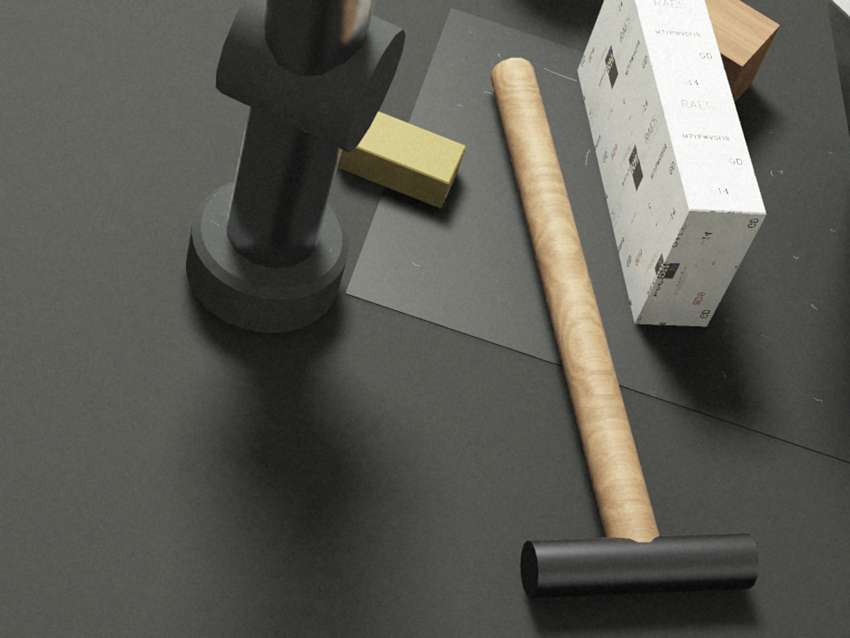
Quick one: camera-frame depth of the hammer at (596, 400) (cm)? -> 94.6 centimeters, roughly.
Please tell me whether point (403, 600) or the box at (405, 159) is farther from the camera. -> The box at (405, 159) is the farther one.
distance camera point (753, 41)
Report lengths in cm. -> Approximately 109.9 centimeters.
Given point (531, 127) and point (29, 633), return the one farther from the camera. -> Probably point (531, 127).
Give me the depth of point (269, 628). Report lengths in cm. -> 85.9 centimeters from the camera.
